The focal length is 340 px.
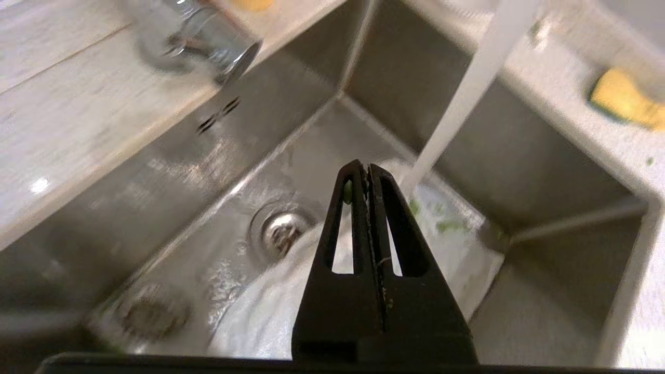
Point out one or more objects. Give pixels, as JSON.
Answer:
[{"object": "sink", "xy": [155, 208]}]

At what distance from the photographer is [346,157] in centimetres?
54.8
